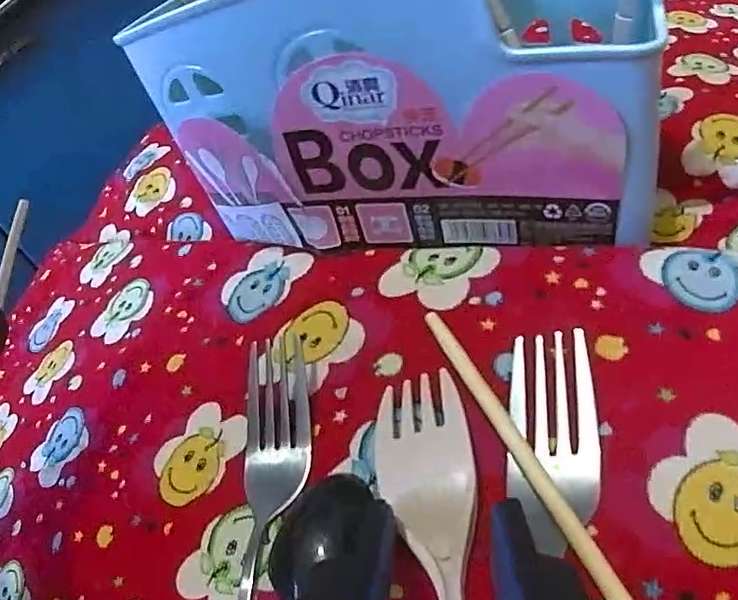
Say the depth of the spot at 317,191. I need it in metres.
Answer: The spot at 317,191 sits about 0.191 metres away.
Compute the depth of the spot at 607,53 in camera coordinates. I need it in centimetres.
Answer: 12.3 centimetres, roughly.
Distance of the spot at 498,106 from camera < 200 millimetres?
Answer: yes
